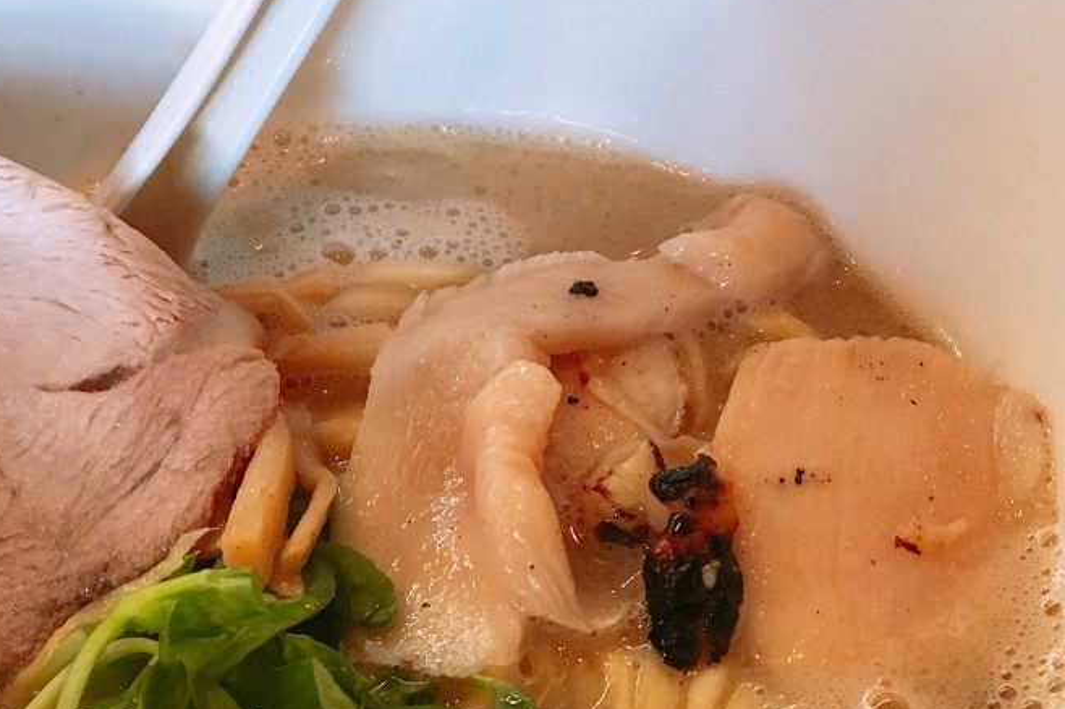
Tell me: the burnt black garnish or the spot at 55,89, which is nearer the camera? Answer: The burnt black garnish
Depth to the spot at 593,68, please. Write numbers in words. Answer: Thirty centimetres
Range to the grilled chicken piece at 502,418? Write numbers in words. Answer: Twenty-five centimetres
